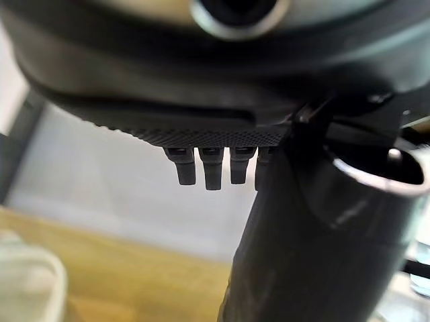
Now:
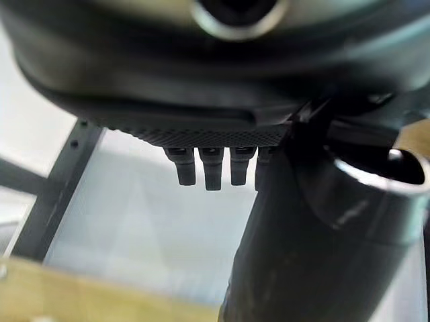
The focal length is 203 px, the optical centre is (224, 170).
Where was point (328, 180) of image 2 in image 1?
on the gripper
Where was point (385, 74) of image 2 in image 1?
on the gripper
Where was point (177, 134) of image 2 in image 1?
on the gripper
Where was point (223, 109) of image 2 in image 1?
on the gripper
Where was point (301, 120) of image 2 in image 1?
on the gripper
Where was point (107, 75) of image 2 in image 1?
on the gripper
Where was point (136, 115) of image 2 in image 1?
on the gripper
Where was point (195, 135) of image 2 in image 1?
on the gripper
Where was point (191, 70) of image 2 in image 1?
on the gripper
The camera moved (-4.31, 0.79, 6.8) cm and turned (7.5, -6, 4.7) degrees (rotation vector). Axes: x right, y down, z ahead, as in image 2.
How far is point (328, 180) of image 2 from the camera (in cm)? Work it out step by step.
Match in image 1: it moves with the camera, so can't triangulate
Depth ~ 5.5 cm
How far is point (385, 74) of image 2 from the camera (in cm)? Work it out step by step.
Match in image 1: it moves with the camera, so can't triangulate
Depth ~ 4.8 cm
